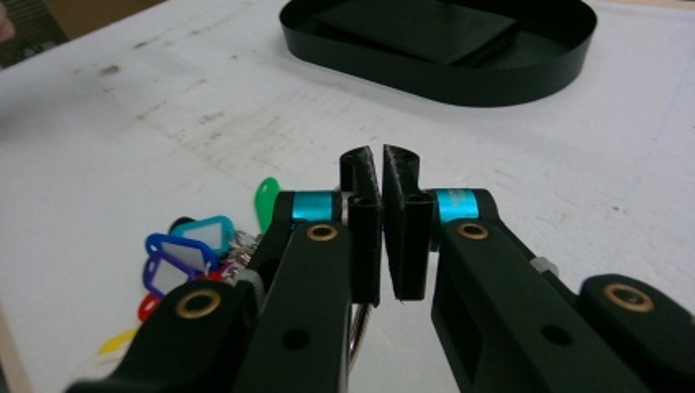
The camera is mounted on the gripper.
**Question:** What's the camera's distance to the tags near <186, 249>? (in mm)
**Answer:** 191 mm or so.

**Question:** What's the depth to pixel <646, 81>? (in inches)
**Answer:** 9.7 in.

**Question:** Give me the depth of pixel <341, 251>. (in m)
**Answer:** Maybe 0.065 m.

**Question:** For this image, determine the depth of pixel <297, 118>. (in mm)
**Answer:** It's 282 mm away.

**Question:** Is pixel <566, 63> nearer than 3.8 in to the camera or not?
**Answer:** No.

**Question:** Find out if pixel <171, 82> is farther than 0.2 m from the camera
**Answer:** Yes.

